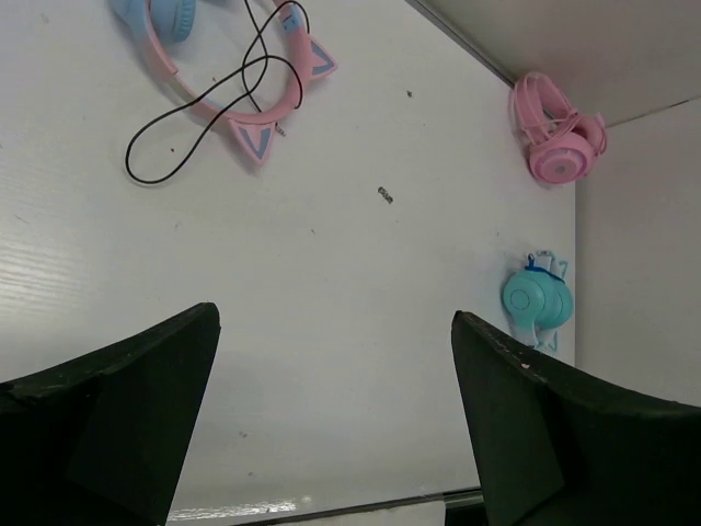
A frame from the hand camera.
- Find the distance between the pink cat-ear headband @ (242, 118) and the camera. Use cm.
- 41.8cm
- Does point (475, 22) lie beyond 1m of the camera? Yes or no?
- No
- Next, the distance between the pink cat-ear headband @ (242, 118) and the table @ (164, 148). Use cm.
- 7.8cm
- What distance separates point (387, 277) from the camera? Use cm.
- 56.2cm
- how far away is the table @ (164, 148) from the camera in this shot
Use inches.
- 15.7in
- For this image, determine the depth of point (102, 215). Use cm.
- 36.1cm
